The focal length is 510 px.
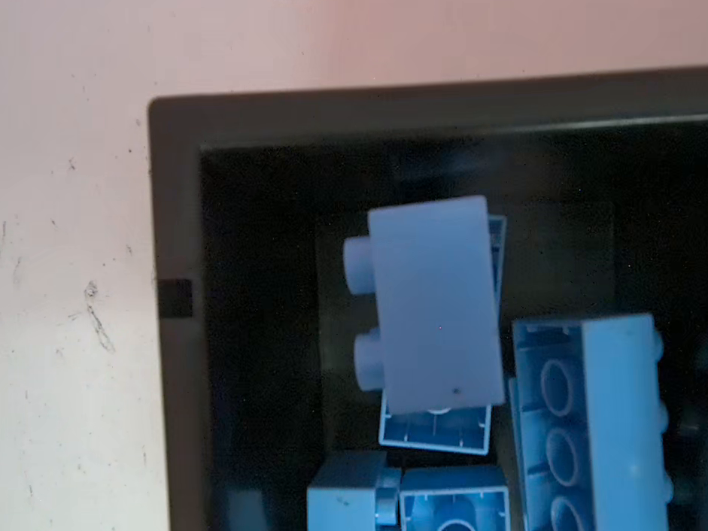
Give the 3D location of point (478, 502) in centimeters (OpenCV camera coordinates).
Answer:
(3.7, 6.6, 14.2)

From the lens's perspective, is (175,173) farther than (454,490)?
No

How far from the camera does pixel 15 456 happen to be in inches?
7.69

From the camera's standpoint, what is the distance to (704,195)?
0.103 metres

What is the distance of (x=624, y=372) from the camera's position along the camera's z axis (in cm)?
10.7

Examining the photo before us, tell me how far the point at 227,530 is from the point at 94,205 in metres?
0.131

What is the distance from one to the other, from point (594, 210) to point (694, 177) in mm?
47

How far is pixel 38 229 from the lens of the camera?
196 mm

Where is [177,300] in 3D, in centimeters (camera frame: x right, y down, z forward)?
(-3.2, 0.7, 10.0)

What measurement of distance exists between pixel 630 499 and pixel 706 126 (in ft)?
0.249

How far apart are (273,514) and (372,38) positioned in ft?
0.461

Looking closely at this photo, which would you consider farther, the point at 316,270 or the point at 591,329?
the point at 316,270

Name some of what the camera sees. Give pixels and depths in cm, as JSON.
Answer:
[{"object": "long blue brick", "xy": [594, 456], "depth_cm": 10.5}]

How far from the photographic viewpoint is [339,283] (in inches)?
6.77

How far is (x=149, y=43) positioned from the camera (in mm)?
191

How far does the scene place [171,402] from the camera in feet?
0.328

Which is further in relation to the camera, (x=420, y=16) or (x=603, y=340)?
(x=420, y=16)

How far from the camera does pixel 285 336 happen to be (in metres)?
0.141
